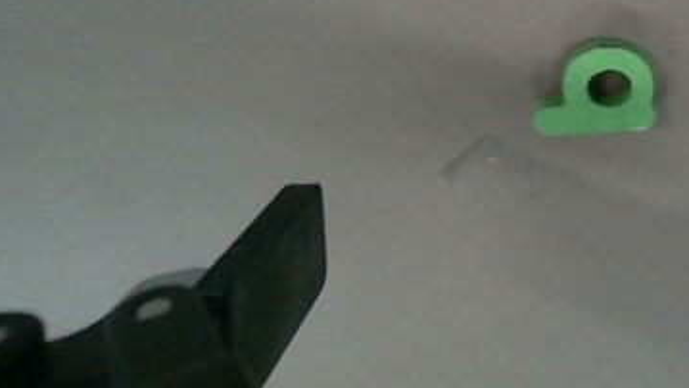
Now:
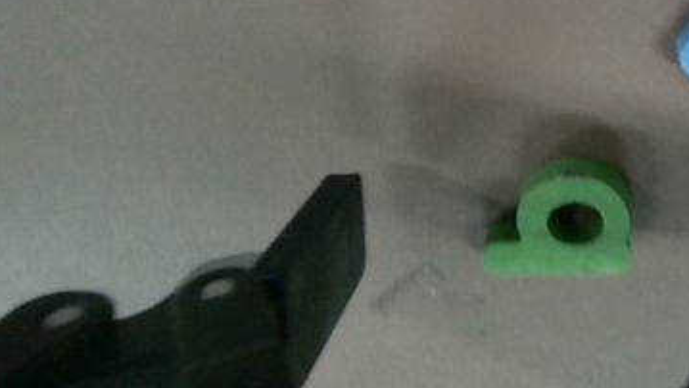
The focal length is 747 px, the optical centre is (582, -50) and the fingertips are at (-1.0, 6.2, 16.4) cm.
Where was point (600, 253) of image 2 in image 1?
[630, 113]
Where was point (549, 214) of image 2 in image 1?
[589, 80]
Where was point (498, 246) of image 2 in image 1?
[547, 111]
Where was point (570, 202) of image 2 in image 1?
[605, 69]
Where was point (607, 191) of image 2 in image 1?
[634, 59]
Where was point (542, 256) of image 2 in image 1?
[583, 117]
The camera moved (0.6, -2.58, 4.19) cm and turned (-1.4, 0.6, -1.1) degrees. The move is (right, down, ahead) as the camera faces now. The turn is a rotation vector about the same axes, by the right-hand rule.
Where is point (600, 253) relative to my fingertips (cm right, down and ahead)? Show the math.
Same point in image 1: (630, 113)
Lens distortion: small
With the camera's turn undone = (630, 113) rotated by (1.4, -0.6, 1.1) degrees = (619, 95)
Parallax in y = 95 - 253 = -158 px
Pixels from centre = 95 - (-50) = 145 px
Depth = (focal length * move down - pixels from centre * move ahead) / parallax = (747 * (-2.58) - 145 * 4.19) / (-158) = (-1927.26 - 607.55) / (-158) = -2534.81 / (-158) = 16.0 cm
Right of the camera = (x - centre x) * depth / focal length = (600 - 582) * 16.0 / 747 = 0.4 cm
Down from the camera = (y - centre y) * depth / focal length = (253 - (-50)) * 16.0 / 747 = 6.5 cm
From the fingertips = (right, down, depth) - fingertips = (0.4, 6.5, 16.0) - (-1.0, 6.2, 16.4) = (1.4, 0.3, -0.4) cm
Between the fingers? yes
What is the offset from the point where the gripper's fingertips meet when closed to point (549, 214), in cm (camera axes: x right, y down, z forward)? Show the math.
Same point in image 1: (589, 80)
Lens distortion: small
With the camera's turn undone = (589, 80) rotated by (1.4, -0.6, 1.1) degrees = (579, 61)
Parallax in y = 61 - 214 = -153 px
Pixels from centre = 61 - (-50) = 111 px
Depth = (focal length * move down - pixels from centre * move ahead) / parallax = (747 * (-2.58) - 111 * 4.19) / (-153) = (-1927.26 - 465.09) / (-153) = -2392.35 / (-153) = 15.6 cm
Right of the camera = (x - centre x) * depth / focal length = (549 - 582) * 15.6 / 747 = -0.7 cm
Down from the camera = (y - centre y) * depth / focal length = (214 - (-50)) * 15.6 / 747 = 5.5 cm
From the fingertips = (right, down, depth) - fingertips = (-0.7, 5.5, 15.6) - (-1.0, 6.2, 16.4) = (0.3, -0.7, -0.8) cm
Between the fingers? yes
